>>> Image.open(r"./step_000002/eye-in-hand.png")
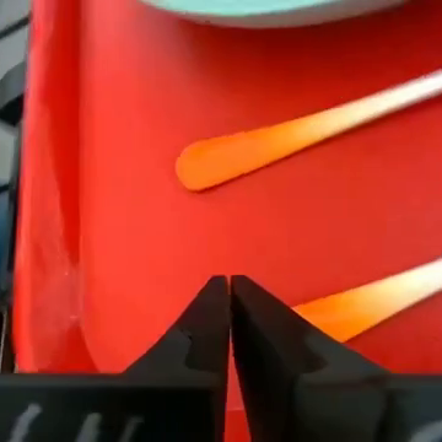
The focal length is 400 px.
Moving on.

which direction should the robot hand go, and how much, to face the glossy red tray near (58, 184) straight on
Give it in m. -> left: 0.072 / up: 0.006
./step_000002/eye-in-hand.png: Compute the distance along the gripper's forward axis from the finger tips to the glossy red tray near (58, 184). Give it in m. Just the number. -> 0.087
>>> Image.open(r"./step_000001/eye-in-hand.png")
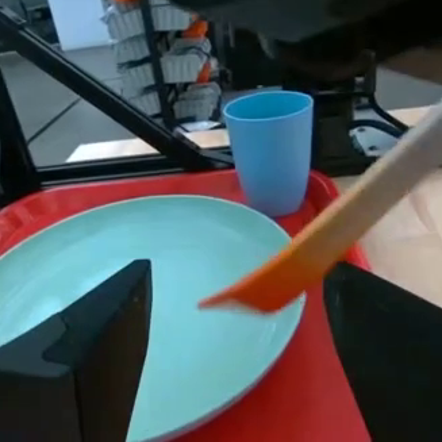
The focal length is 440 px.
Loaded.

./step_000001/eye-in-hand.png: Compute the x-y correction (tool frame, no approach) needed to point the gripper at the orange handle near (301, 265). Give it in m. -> right: 0.007 / up: 0.022
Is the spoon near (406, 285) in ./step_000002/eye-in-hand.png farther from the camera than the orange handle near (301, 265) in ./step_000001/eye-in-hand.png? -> yes
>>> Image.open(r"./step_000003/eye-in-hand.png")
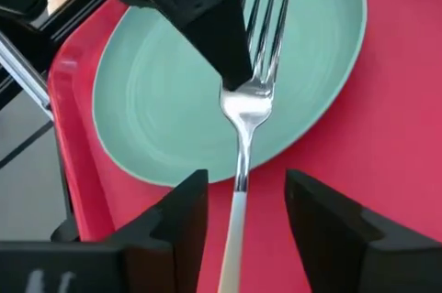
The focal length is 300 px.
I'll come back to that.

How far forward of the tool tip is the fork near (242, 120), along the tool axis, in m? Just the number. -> 0.032
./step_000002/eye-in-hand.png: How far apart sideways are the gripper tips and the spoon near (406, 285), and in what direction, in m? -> right: 0.053
